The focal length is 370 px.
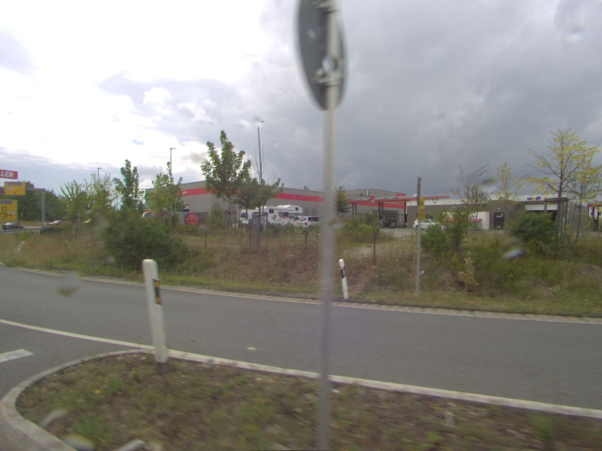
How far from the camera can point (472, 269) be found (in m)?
11.4

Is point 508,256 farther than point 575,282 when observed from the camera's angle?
Yes

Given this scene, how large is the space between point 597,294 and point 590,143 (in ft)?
18.9

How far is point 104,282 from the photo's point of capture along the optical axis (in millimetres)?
13471

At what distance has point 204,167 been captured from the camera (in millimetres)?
22692

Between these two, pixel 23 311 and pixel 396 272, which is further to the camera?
pixel 396 272

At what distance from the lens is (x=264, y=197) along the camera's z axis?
17.8m

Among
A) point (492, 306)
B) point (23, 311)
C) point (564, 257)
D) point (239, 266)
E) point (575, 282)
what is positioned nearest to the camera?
point (23, 311)

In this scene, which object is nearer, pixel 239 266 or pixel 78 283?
pixel 78 283

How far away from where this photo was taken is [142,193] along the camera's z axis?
3432 cm

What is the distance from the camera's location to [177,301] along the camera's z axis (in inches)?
364

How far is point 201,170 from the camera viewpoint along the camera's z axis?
22440 millimetres

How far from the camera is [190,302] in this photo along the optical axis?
357 inches

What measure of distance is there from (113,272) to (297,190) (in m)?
55.2

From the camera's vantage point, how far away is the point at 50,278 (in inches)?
548

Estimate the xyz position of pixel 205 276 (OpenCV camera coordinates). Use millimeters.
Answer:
(-4169, 2167, 16007)

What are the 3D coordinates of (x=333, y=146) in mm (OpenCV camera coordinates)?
(202, -476, 2336)

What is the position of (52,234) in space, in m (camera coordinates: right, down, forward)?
(-23.77, 0.83, 34.53)

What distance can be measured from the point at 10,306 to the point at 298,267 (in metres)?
9.55

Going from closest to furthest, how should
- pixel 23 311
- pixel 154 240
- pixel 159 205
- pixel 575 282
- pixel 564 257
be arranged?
1. pixel 23 311
2. pixel 575 282
3. pixel 564 257
4. pixel 154 240
5. pixel 159 205

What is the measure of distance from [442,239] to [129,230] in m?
14.2

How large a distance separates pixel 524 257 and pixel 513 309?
16.3 ft

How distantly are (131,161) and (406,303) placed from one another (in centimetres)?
3092
